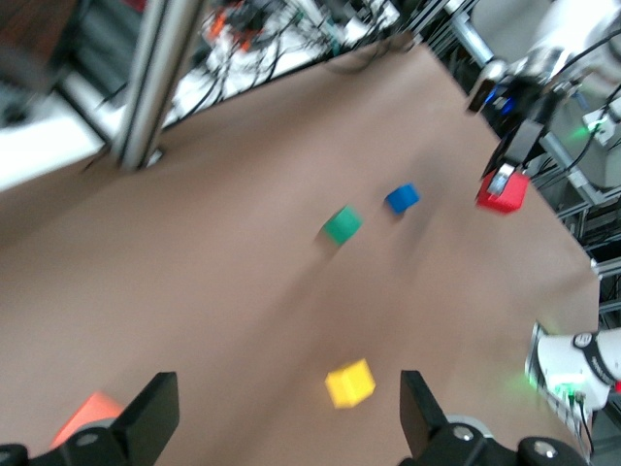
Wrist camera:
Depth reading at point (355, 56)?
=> 1.096 meters
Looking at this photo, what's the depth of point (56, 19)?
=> 0.493 meters
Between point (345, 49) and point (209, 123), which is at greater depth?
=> Point (345, 49)
